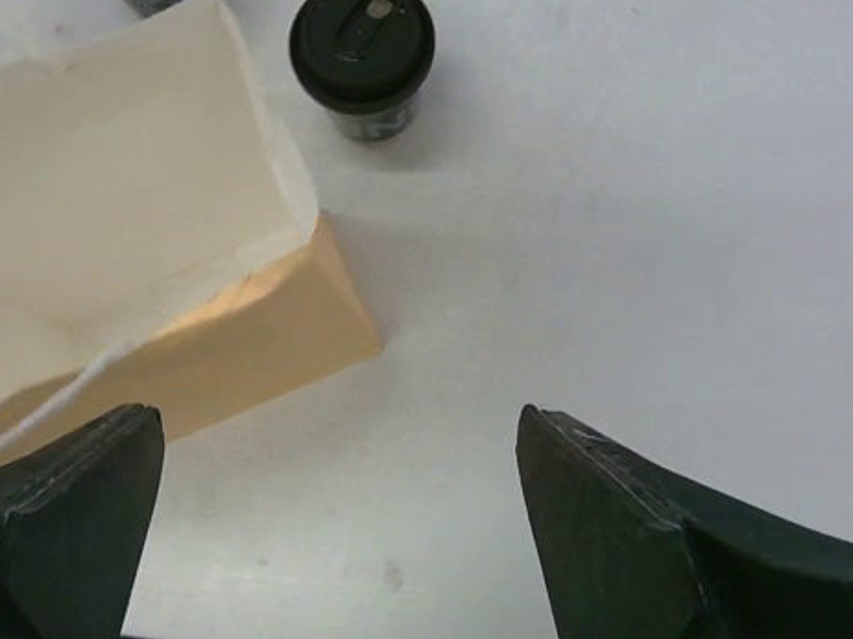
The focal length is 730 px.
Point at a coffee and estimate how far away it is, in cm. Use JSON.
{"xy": [362, 45], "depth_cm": 42.8}
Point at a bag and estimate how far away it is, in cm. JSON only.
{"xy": [30, 211], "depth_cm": 34.6}
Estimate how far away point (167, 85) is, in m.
0.296
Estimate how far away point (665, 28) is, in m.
0.512
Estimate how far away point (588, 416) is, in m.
0.472
